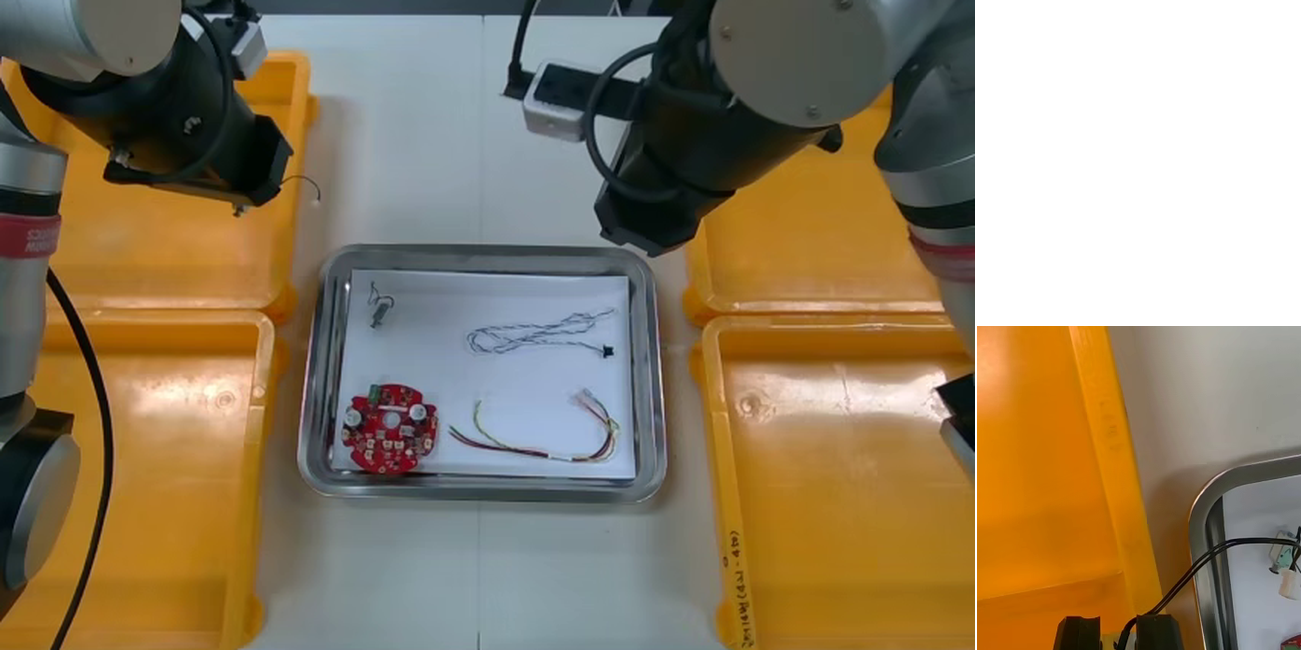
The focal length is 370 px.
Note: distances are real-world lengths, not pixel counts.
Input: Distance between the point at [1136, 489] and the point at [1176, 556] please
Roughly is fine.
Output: 104 mm
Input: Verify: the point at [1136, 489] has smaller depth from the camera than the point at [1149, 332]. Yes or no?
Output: yes
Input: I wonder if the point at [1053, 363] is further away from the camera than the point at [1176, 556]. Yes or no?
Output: no
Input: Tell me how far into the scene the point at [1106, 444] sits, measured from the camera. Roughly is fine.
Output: 161 mm
